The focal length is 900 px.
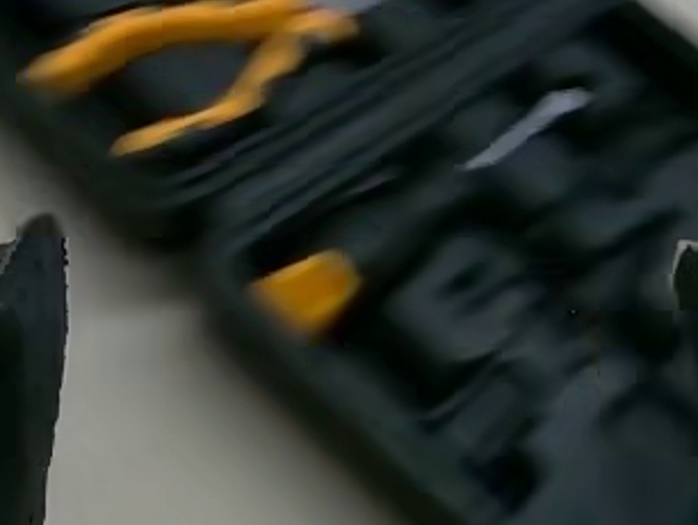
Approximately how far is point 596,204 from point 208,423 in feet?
0.484

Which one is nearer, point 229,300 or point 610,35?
point 229,300

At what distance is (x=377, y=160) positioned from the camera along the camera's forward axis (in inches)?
10.62

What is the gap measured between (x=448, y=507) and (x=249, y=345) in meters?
0.065

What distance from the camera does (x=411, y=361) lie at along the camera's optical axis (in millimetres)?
232

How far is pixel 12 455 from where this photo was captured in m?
0.074

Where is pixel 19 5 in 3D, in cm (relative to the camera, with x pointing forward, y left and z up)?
(27.9, 10.2, 7.9)

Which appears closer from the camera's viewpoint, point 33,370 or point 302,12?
point 33,370

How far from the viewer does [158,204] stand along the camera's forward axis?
0.781 feet

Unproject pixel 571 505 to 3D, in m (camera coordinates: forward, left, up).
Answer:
(0.211, -0.053, -0.058)

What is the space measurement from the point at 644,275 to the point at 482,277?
54 mm

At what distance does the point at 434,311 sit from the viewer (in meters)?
0.240

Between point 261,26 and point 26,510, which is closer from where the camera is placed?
point 26,510

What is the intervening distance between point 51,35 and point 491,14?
16.2 centimetres

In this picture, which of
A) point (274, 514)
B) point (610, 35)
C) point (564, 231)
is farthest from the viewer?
point (610, 35)

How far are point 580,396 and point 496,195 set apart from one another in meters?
0.070

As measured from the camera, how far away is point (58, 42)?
10.68 inches

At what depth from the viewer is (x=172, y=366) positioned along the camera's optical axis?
0.713 ft

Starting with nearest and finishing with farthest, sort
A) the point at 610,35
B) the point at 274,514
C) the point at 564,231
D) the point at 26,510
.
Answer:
the point at 26,510 < the point at 274,514 < the point at 564,231 < the point at 610,35

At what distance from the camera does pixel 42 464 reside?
0.276ft

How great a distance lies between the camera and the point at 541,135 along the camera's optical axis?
0.302 metres

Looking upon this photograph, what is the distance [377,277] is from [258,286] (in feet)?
0.109

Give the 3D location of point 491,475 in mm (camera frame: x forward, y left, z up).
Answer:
(211, -34, -51)
